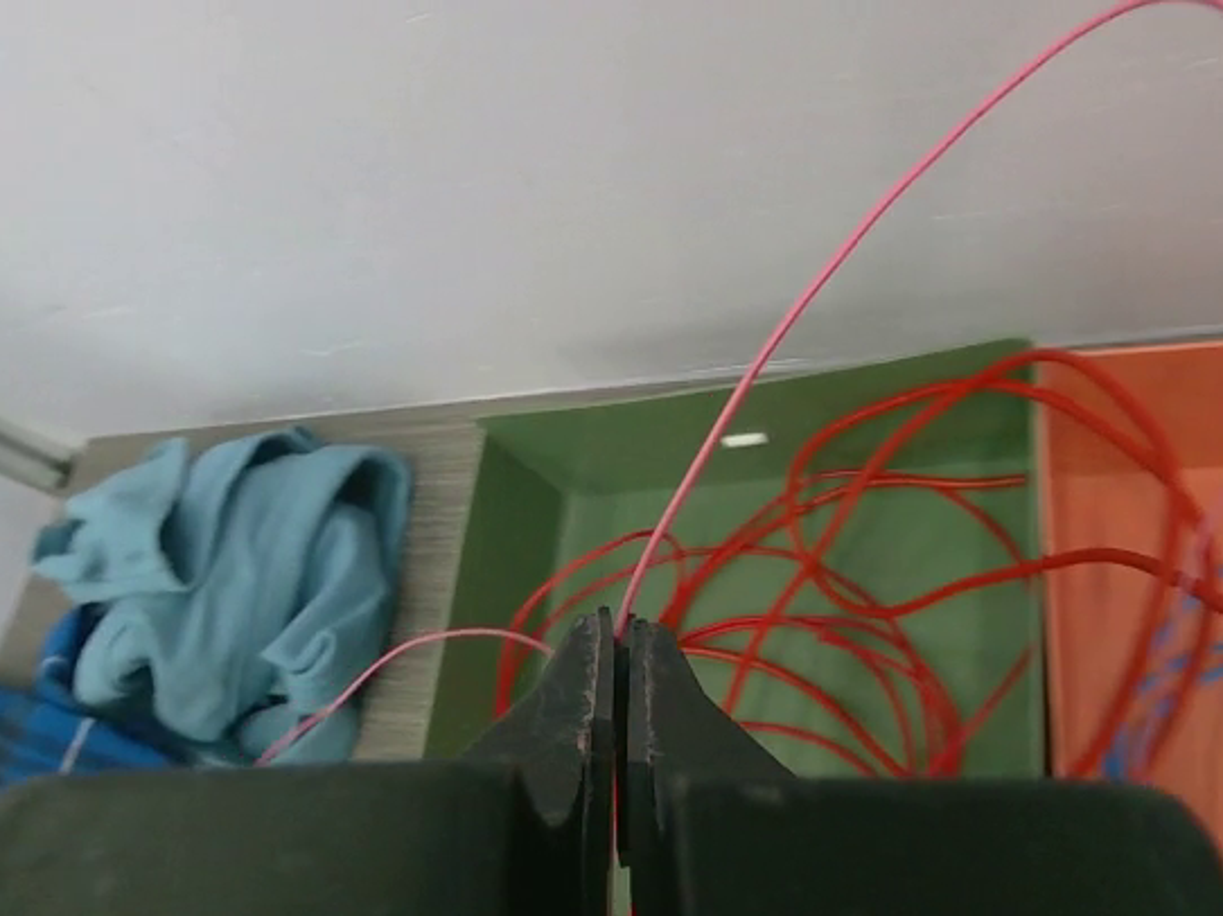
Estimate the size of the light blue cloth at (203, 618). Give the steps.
Real size: about 12.5 cm
Endpoints: (175, 733), (248, 439)
Apparent size = sqrt((248 - 175)^2 + (733 - 439)^2) = 303 px
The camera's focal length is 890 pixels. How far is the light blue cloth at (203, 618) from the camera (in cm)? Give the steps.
Depth = focal length * real size / apparent size = 890 * 12.5 / 303 = 36.7 cm
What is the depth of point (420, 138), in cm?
25.8
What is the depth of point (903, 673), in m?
0.27
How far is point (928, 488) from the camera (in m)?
0.29
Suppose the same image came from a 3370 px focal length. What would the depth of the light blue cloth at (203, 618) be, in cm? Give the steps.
Depth = focal length * real size / apparent size = 3370 * 12.5 / 303 = 139.0 cm
